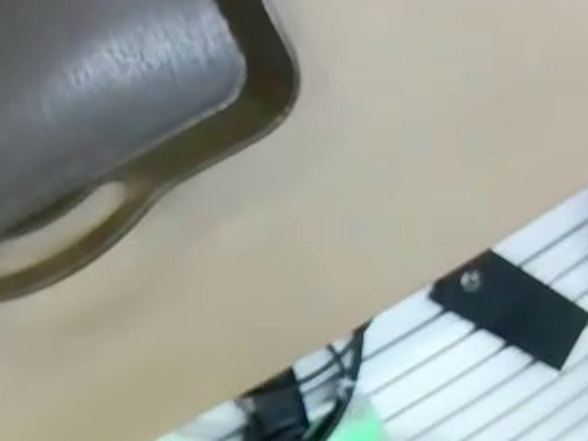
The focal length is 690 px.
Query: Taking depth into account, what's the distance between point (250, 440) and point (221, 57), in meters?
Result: 0.314 m
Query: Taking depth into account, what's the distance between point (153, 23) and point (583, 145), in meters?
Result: 0.286 m
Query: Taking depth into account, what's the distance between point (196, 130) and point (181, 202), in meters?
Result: 0.041 m
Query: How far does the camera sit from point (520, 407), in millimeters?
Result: 660 mm
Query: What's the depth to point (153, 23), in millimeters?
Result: 324 mm
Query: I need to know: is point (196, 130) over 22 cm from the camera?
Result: yep
